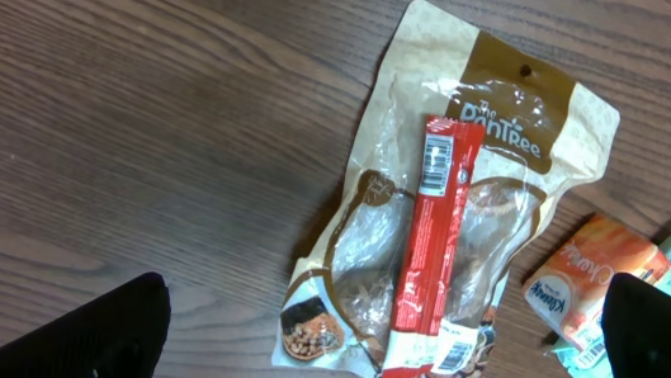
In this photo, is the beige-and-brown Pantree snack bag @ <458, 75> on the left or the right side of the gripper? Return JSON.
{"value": "right"}
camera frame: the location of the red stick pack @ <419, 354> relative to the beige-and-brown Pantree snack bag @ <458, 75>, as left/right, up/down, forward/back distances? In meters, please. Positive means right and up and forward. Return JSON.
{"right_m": -0.021, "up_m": -0.163, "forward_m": 0.012}
